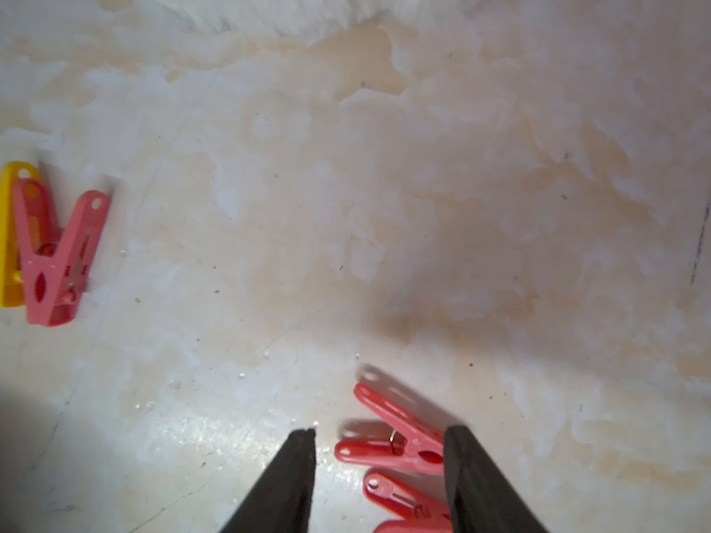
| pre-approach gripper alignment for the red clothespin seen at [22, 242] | 145 mm to the left / 43 mm up |
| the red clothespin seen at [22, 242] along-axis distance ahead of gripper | 53 mm |
